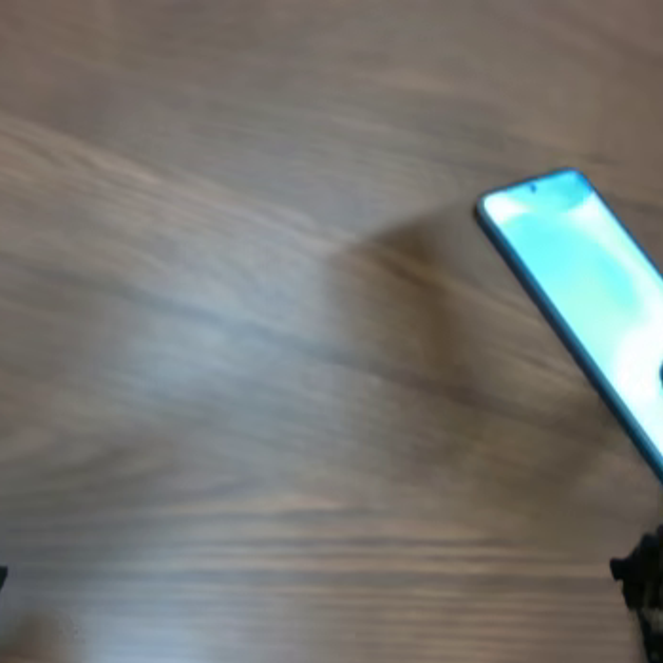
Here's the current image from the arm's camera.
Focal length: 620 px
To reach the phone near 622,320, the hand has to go right.
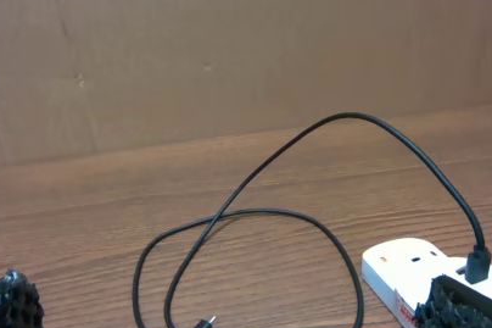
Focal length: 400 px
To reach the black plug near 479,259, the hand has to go right.
